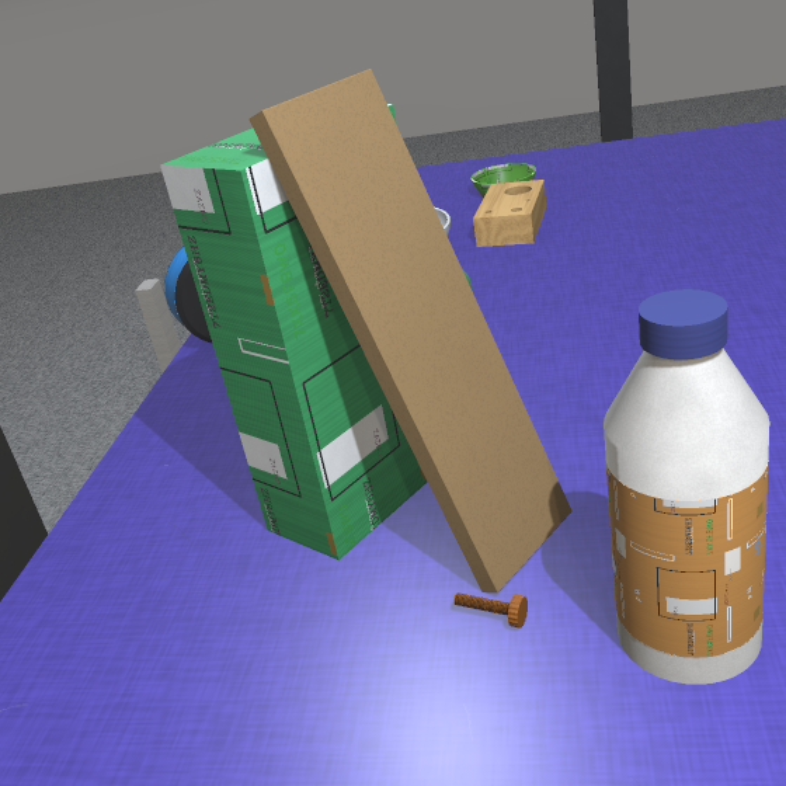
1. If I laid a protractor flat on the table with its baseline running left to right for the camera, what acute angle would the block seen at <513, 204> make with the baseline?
Approximately 75°
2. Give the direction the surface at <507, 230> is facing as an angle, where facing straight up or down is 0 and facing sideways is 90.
Approximately 90°
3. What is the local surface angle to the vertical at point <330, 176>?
Approximately 21°
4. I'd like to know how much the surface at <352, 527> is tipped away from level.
Approximately 90°
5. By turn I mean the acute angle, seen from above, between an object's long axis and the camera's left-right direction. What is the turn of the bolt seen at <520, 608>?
Approximately 26°
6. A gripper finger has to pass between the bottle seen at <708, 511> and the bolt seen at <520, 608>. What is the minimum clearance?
Approximately 4 cm
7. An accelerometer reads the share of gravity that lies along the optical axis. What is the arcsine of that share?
Approximately 29°
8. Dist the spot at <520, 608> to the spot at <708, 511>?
Approximately 11 cm
